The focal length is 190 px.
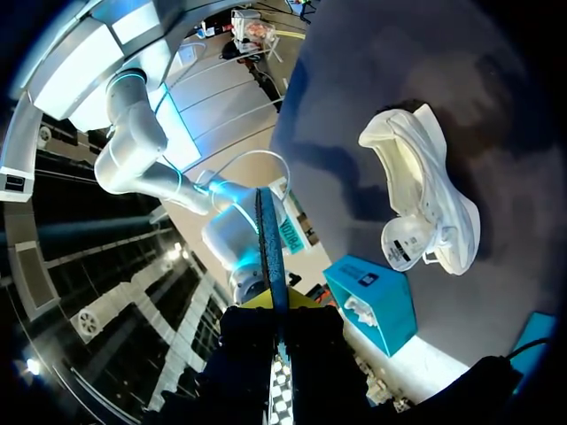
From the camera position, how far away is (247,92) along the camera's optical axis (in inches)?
81.60

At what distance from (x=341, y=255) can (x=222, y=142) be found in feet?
6.026

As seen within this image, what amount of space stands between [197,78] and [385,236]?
2800 mm

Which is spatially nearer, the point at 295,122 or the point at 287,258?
the point at 295,122

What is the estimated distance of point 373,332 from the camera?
1.903ft

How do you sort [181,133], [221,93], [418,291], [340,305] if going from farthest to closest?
[221,93], [181,133], [340,305], [418,291]

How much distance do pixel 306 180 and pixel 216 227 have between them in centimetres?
51.8

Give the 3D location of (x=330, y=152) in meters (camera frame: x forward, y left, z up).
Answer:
(0.504, -0.137, 0.184)

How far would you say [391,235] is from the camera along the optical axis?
214 mm

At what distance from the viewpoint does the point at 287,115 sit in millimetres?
594

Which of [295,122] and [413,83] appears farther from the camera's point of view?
[295,122]

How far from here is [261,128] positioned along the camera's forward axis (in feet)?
6.919

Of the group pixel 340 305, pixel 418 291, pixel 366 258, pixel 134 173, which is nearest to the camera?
pixel 134 173

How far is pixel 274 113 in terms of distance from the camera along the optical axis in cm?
212.5

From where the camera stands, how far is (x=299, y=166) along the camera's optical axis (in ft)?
2.536

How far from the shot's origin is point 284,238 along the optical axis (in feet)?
6.044

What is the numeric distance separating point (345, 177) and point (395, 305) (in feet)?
1.322

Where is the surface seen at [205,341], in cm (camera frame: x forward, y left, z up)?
(534.6, 282.7, -456.8)

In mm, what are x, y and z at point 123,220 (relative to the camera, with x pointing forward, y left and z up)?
(4291, 4938, -124)

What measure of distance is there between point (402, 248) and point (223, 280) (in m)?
2.479

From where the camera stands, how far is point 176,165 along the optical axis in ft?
5.538

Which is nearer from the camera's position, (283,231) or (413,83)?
(413,83)

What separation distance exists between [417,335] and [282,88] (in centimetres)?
249.4
